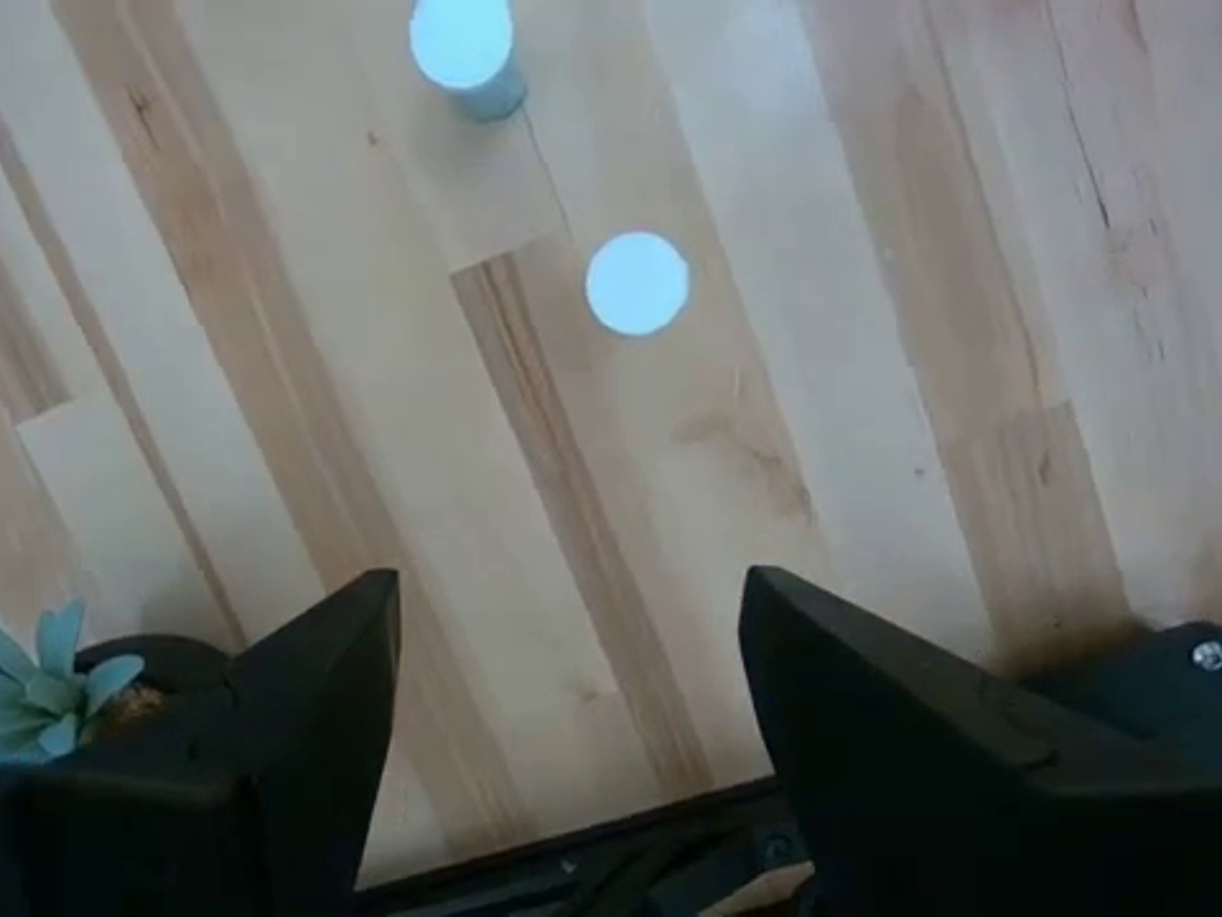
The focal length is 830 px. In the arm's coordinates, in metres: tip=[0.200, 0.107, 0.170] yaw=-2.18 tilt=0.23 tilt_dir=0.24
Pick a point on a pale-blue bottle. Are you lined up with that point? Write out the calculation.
Pale-blue bottle: at (632, 284)
Where the gripper would land: (626, 414)
Gap right in the image ≈ 0.003 m
Gap up in the image ≈ 0.043 m
Image right, in the arm's axes = (cos(yaw), sin(yaw)) = (cos(-2.18), sin(-2.18)) = (-0.572, -0.820)
Image up, in the arm's axes = (-sin(yaw), cos(yaw)) = (0.820, -0.572)
Move = gap right × image right + gap up × image up = 0.003 × (-0.572, -0.820) + 0.043 × (0.820, -0.572) = (0.034, -0.027) m
Target = tip + move = (0.200, 0.107) + (0.034, -0.027) = (0.234, 0.080) m
Length of the move = √(0.034² + (-0.027)²) = 0.043 m
Lined up (within 0.02 m)? 0.043 ≥ 0.02, so no
